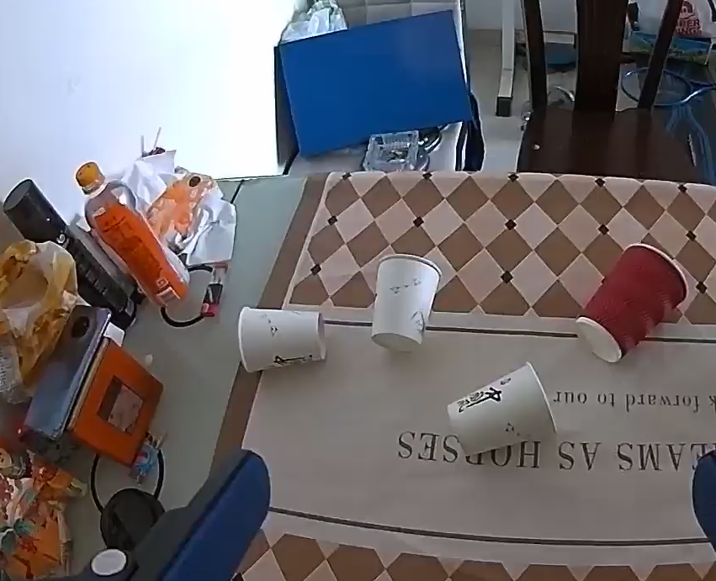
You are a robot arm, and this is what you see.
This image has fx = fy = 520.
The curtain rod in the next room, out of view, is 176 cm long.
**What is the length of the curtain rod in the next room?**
176 cm

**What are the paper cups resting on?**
They are on a table covered with a patterned brown and beige cloth or mat.

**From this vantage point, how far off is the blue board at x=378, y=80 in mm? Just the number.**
1200

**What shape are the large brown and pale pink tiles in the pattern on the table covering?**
Diamond

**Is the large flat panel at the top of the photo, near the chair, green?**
No, it's blue.

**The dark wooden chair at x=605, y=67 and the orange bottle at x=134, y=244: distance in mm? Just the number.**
1183

